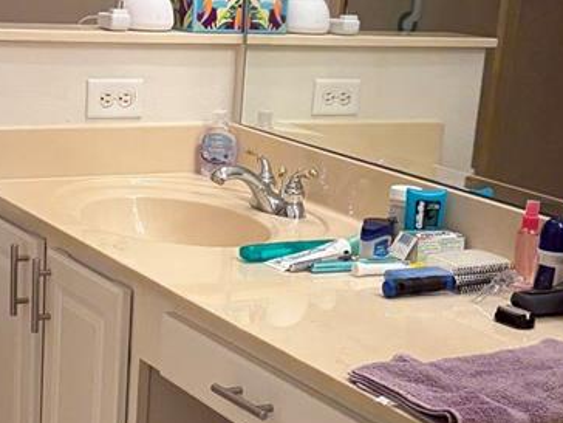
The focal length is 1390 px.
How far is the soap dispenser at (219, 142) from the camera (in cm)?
274.9
